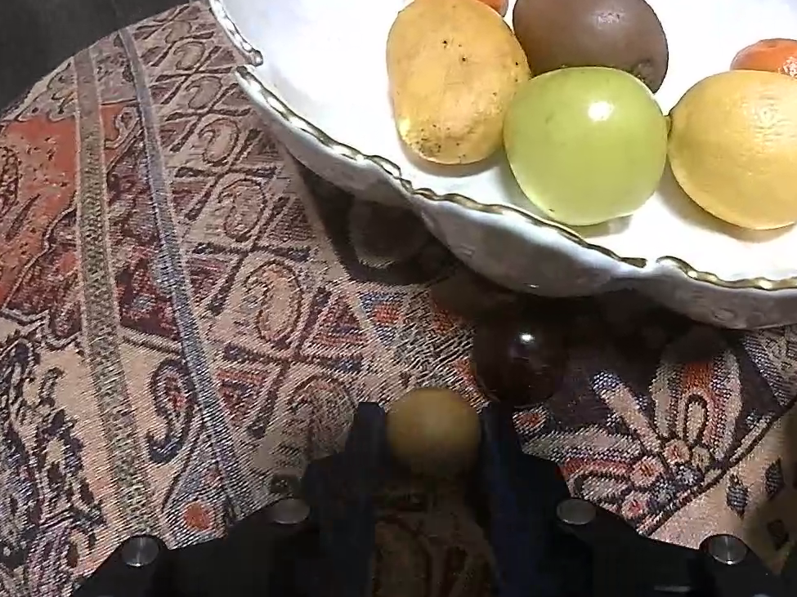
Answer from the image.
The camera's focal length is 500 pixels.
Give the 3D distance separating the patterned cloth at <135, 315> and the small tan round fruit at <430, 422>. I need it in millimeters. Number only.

102

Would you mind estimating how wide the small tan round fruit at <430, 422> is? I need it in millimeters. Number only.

22

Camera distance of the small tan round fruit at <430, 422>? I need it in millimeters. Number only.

111

